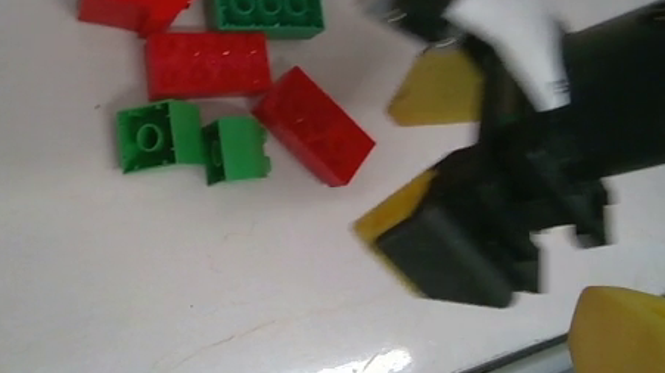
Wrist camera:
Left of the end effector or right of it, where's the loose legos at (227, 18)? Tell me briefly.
My answer: left.

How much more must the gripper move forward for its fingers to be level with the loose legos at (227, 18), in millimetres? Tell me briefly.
235 mm in the pointing direction.

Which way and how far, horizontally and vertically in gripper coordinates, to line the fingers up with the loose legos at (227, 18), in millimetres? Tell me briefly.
The gripper should go 26 mm left and 23 mm down.

